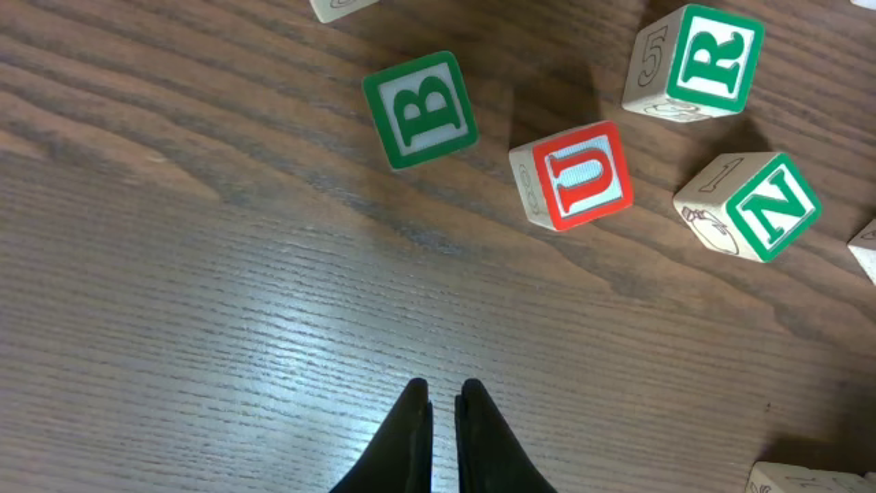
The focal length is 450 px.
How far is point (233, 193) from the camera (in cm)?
16.5
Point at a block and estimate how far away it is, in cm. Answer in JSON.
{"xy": [698, 47], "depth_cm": 14.5}
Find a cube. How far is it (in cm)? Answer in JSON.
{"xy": [570, 165], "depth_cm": 14.5}
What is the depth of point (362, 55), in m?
0.162
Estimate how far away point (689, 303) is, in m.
0.193
